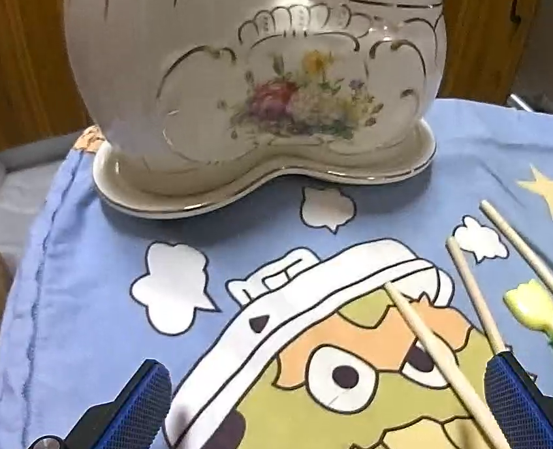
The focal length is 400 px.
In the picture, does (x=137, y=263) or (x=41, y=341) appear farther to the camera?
(x=137, y=263)

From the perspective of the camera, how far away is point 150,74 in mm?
129

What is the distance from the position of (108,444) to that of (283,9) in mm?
149

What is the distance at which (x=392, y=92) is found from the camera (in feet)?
0.52

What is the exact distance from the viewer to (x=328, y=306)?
163mm

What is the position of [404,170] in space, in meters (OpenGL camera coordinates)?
(0.063, 0.028, -0.192)

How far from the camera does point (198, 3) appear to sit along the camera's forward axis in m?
0.12

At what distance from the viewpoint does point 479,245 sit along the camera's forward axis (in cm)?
18.8

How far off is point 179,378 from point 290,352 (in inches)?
1.72

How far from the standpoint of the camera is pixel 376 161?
193 mm

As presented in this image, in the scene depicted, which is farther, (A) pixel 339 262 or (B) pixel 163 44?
(A) pixel 339 262

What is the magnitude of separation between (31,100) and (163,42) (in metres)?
1.05

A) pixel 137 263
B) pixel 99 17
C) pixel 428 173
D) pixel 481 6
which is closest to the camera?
pixel 99 17

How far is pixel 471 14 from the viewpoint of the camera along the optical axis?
0.66 metres

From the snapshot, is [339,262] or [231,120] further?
[339,262]

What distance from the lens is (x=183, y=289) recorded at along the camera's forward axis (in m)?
0.17

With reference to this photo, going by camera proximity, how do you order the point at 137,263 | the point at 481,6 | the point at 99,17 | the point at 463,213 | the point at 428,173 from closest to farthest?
the point at 99,17 < the point at 137,263 < the point at 463,213 < the point at 428,173 < the point at 481,6

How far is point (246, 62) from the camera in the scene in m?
0.14

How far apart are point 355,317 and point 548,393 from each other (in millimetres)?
91

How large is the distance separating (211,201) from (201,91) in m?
0.05

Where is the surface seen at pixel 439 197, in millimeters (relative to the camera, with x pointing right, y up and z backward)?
(91, 16, -212)

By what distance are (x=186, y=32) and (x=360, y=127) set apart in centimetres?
8.6

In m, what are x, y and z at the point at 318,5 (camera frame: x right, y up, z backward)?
(0.014, 0.085, -0.140)
